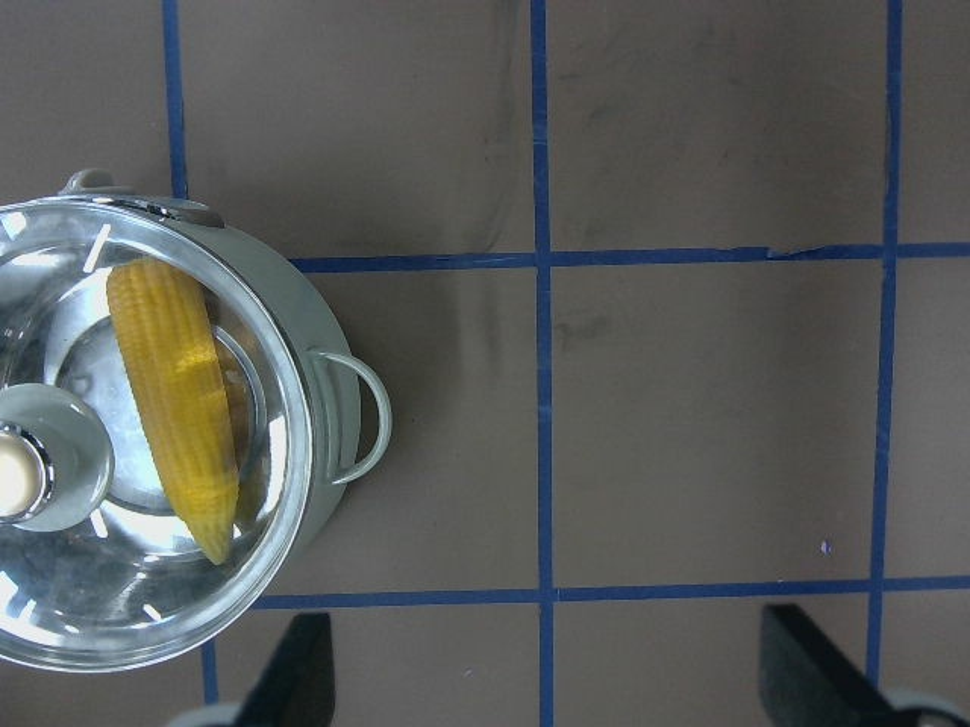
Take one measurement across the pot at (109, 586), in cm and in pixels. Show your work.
True span ≈ 23.5 cm
Opposite edges: (195, 203), (195, 645)
Apparent span = 645 − 203 = 442 px
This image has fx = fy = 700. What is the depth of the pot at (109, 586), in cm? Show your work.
Depth = focal length × true span / apparent span = 700 × 23.5 / 442 = 37.2 cm
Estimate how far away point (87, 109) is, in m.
0.46
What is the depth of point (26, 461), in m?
0.29
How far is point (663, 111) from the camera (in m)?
0.46
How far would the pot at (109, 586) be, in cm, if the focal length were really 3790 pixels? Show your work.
Depth = focal length × true span / apparent span = 3790 × 23.5 / 442 = 201.5 cm
